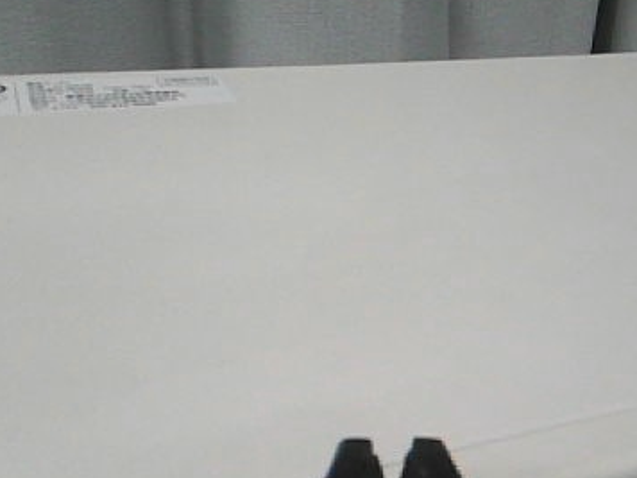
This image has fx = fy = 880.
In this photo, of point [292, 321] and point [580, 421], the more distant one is point [292, 321].
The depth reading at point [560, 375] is 6.6 inches.
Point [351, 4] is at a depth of 15.6 inches.
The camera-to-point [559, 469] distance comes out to 5.7 inches.
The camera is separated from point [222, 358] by 6.6 inches.
